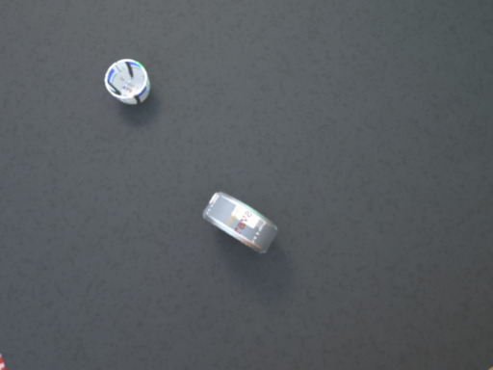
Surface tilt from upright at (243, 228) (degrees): 78
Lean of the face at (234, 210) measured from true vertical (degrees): 77
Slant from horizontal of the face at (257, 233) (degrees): 35
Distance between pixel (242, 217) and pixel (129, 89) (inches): 10
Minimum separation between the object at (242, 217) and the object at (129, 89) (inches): 6
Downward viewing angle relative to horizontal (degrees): 80
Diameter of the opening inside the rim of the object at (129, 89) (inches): 2
